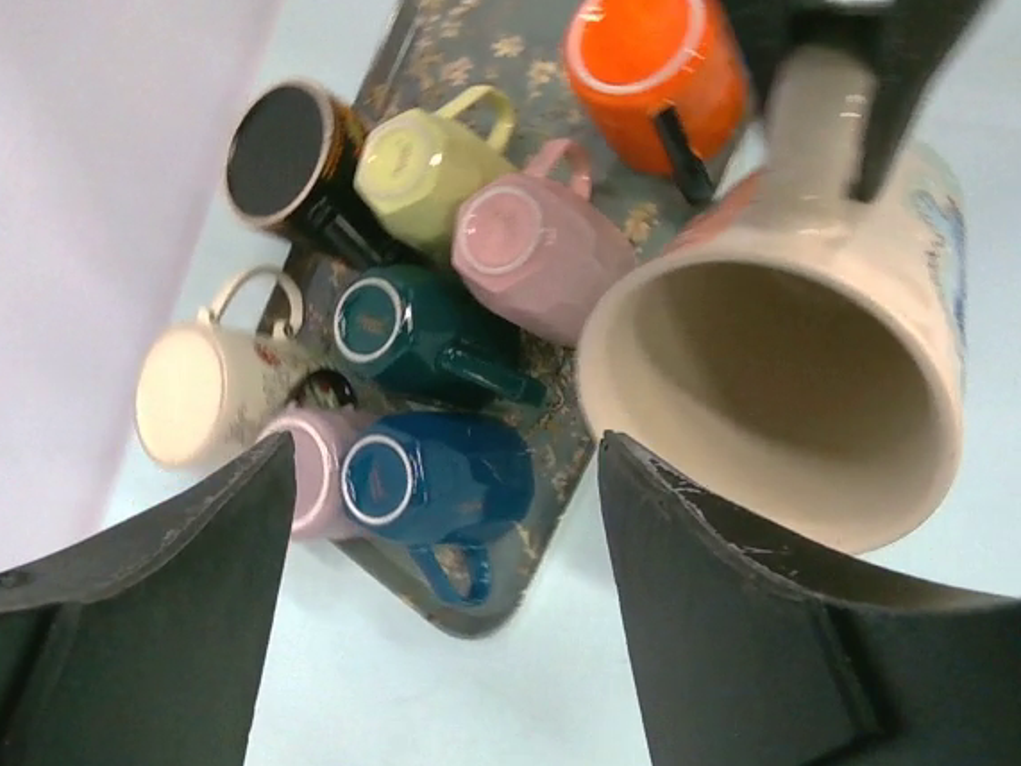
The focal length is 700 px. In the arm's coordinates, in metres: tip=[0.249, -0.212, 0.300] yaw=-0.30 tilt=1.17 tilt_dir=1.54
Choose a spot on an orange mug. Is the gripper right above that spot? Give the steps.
Orange mug: at (653, 63)
Spot straight below the gripper: (728, 484)
Error right in the picture ≈ -0.001 m
Error up in the picture ≈ 0.211 m
Picture right, in the arm's axes = (cos(yaw), sin(yaw)) = (cos(-0.30), sin(-0.30)) = (0.955, -0.296)
Picture up, in the arm's axes = (-sin(yaw), cos(yaw)) = (0.296, 0.955)
Move = error right · picture right + error up · picture up = -0.001 · (0.955, -0.296) + 0.211 · (0.296, 0.955) = (0.062, 0.202) m
Goal = tip + move = (0.249, -0.212) + (0.062, 0.202) = (0.311, -0.010) m
Distance to move = √(0.062² + 0.202²) = 0.211 m
Lined up (within 0.02 m)? 0.211 ≥ 0.02, so no
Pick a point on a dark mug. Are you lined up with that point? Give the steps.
Dark mug: at (431, 478)
Spot straight below the gripper: (728, 484)
Error right in the picture ≈ -0.126 m
Error up in the picture ≈ 0.003 m
Picture right, in the arm's axes = (cos(yaw), sin(yaw)) = (cos(-0.30), sin(-0.30)) = (0.955, -0.296)
Picture up, in the arm's axes = (-sin(yaw), cos(yaw)) = (0.296, 0.955)
Move = error right · picture right + error up · picture up = -0.126 · (0.955, -0.296) + 0.003 · (0.296, 0.955) = (-0.119, 0.040) m
Goal = tip + move = (0.249, -0.212) + (-0.119, 0.040) = (0.130, -0.172) m
Distance to move = √((-0.119)² + 0.040²) = 0.126 m
Lined up (within 0.02 m)? 0.126 ≥ 0.02, so no
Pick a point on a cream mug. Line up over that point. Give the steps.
Cream mug: at (784, 357)
Spot straight below the gripper: (728, 484)
Error right in the picture ≈ 0.054 m
Error up in the picture ≈ 0.035 m
Picture right, in the arm's axes = (cos(yaw), sin(yaw)) = (cos(-0.30), sin(-0.30)) = (0.955, -0.296)
Picture up, in the arm's axes = (-sin(yaw), cos(yaw)) = (0.296, 0.955)
Move = error right · picture right + error up · picture up = 0.054 · (0.955, -0.296) + 0.035 · (0.296, 0.955) = (0.062, 0.017) m
Goal = tip + move = (0.249, -0.212) + (0.062, 0.017) = (0.311, -0.195) m
Distance to move = √(0.062² + 0.017²) = 0.064 m
Lined up before the move (within 0.02 m)? 0.064 ≥ 0.02, so no
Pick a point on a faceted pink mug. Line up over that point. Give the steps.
Faceted pink mug: at (539, 255)
Spot straight below the gripper: (728, 484)
Error right in the picture ≈ -0.058 m
Error up in the picture ≈ 0.111 m
Picture right, in the arm's axes = (cos(yaw), sin(yaw)) = (cos(-0.30), sin(-0.30)) = (0.955, -0.296)
Picture up, in the arm's axes = (-sin(yaw), cos(yaw)) = (0.296, 0.955)
Move = error right · picture right + error up · picture up = -0.058 · (0.955, -0.296) + 0.111 · (0.296, 0.955) = (-0.023, 0.123) m
Goal = tip + move = (0.249, -0.212) + (-0.023, 0.123) = (0.226, -0.089) m
Distance to move = √((-0.023)² + 0.123²) = 0.125 m
Lined up before the move (within 0.02 m)? 0.125 ≥ 0.02, so no
